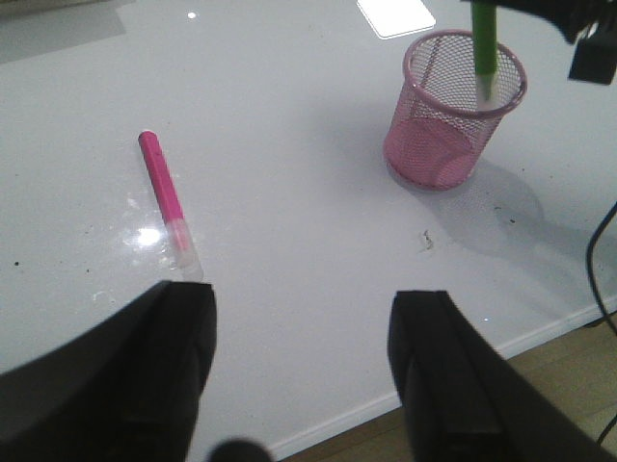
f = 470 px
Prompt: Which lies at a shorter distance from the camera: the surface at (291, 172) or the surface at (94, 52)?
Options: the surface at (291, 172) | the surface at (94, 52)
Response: the surface at (291, 172)

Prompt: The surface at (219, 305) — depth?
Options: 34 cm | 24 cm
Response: 34 cm

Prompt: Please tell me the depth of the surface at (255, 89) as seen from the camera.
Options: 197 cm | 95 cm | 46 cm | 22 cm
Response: 46 cm

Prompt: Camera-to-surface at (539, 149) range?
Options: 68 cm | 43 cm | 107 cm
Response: 43 cm

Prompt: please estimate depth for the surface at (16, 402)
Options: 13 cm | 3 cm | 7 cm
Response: 7 cm

